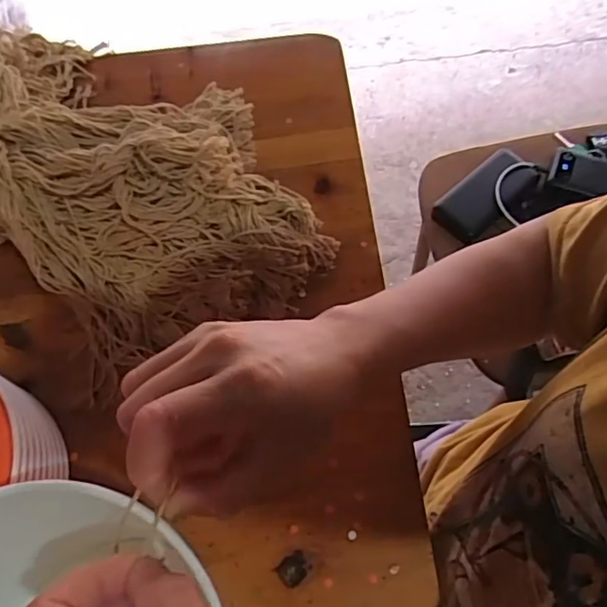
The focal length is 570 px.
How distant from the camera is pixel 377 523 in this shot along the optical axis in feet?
1.18

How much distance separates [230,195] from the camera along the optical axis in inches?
16.22

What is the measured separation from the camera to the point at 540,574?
0.887 ft

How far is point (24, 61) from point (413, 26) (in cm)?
126.3

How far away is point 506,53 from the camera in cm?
148.5

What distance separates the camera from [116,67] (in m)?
0.54

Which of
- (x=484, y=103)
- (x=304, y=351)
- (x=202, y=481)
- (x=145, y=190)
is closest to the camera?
(x=202, y=481)

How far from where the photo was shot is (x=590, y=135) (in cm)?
83.3

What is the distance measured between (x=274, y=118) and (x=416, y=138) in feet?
3.09

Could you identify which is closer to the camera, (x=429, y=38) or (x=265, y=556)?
(x=265, y=556)

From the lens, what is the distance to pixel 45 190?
40.2 cm

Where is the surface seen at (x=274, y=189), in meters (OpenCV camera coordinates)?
(-0.022, -0.088, 0.440)

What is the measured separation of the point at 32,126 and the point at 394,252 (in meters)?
0.90

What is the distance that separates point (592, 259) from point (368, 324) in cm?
14.0

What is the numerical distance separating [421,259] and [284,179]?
0.58m

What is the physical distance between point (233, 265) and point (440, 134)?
110.7cm

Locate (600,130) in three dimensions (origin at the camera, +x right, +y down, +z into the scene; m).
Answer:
(0.437, -0.254, 0.838)

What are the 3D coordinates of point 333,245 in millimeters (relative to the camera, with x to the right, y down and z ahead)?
(24, -45, 443)

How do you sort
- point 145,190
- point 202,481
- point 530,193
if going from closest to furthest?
point 202,481
point 145,190
point 530,193

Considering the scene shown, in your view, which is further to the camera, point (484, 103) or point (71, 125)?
point (484, 103)

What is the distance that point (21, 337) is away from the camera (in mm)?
427

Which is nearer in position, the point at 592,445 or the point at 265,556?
the point at 592,445

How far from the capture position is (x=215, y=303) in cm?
40.5
